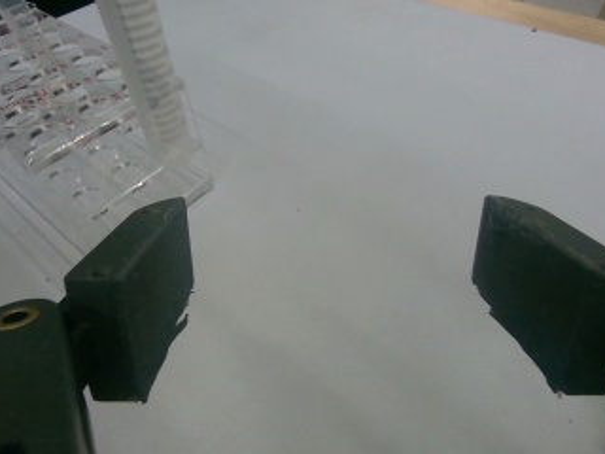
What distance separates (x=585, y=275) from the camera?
0.070 metres

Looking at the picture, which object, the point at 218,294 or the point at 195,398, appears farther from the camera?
the point at 218,294

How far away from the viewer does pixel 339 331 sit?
0.186 m

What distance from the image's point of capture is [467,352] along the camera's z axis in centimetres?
17.7

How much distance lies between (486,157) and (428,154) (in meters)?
0.036

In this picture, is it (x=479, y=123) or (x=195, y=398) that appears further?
(x=479, y=123)

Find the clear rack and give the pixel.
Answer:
(46, 122)

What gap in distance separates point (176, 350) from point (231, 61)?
0.254 meters

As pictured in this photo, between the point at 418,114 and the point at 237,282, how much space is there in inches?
6.91

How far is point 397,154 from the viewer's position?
261mm

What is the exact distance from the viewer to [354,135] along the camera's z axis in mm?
275

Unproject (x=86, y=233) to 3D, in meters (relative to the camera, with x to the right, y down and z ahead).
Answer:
(-0.121, 0.004, 0.230)

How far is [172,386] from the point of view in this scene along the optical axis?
0.174 metres

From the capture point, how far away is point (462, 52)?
0.336 m

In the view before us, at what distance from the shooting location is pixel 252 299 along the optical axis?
199 millimetres

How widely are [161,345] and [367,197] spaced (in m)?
0.175

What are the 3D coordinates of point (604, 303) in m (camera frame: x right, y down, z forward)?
(0.051, 0.013, 0.069)
